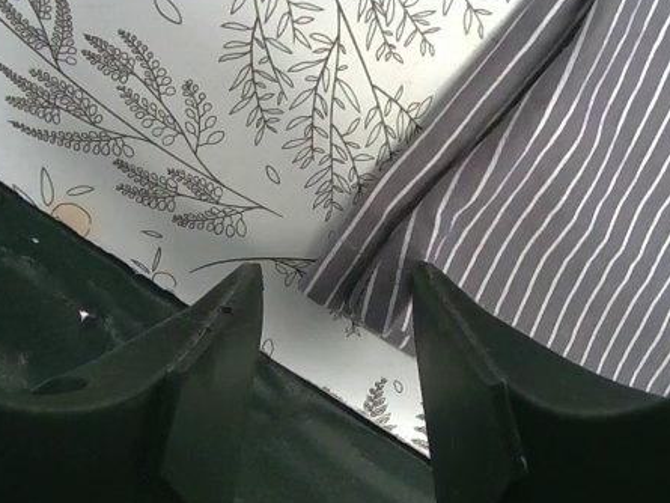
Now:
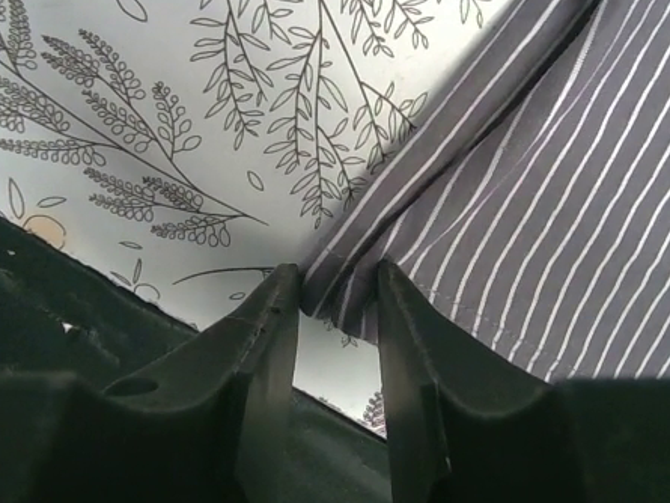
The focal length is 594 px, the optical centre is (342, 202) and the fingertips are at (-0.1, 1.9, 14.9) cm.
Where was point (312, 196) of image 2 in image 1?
[324, 190]
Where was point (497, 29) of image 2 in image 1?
[497, 40]
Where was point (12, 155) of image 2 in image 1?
[47, 145]
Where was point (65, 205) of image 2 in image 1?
[92, 194]
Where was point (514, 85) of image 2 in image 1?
[511, 90]
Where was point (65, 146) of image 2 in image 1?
[97, 138]
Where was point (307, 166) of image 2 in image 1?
[321, 162]
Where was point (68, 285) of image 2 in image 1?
[88, 273]
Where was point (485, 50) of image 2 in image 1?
[486, 59]
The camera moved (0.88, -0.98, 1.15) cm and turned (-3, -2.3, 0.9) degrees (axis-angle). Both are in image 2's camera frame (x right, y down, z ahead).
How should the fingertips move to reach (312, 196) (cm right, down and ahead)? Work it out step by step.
Same point in image 1: (324, 190)
Lens distortion: small
Corrected for the turn = (324, 190) rotated by (3, 2.3, -0.9) degrees = (347, 159)
Disparity in y = 159 − 196 = -37 px
Pixels from centre = 159 − 202 = -43 px
Depth = (focal length × move down − pixels from centre × move ahead) / disparity = (594 × (-0.98) − (-43) × 1.15) / (-37) = (-582.12 − (-49.45)) / (-37) = -532.67 / (-37) = 14.4 cm
Right of the camera = (x − centre x) × depth / focal length = (312 − 342) × 14.4 / 594 = -0.7 cm
Down from the camera = (y − centre y) × depth / focal length = (196 − 202) × 14.4 / 594 = -0.1 cm
From the fingertips = (right, down, depth) − fingertips = (-0.7, -0.1, 14.4) − (-0.1, 1.9, 14.9) = (-0.6, -2.0, -0.5) cm
Between the fingers? maybe
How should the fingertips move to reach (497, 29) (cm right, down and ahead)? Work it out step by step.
Same point in image 1: (497, 40)
Lens distortion: small
Corrected for the turn = (497, 40) rotated by (3, 2.3, -0.9) degrees = (523, 1)
Disparity in y = 1 − 29 = -28 px
Pixels from centre = 1 − 202 = -201 px
Depth = (focal length × move down − pixels from centre × move ahead) / disparity = (594 × (-0.98) − (-201) × 1.15) / (-28) = (-582.12 − (-231.15)) / (-28) = -350.97 / (-28) = 12.5 cm
Right of the camera = (x − centre x) × depth / focal length = (497 − 342) × 12.5 / 594 = 3.3 cm
Down from the camera = (y − centre y) × depth / focal length = (29 − 202) × 12.5 / 594 = -3.6 cm
From the fingertips = (right, down, depth) − fingertips = (3.3, -3.6, 12.5) − (-0.1, 1.9, 14.9) = (3.4, -5.5, -2.4) cm
Between the fingers? no
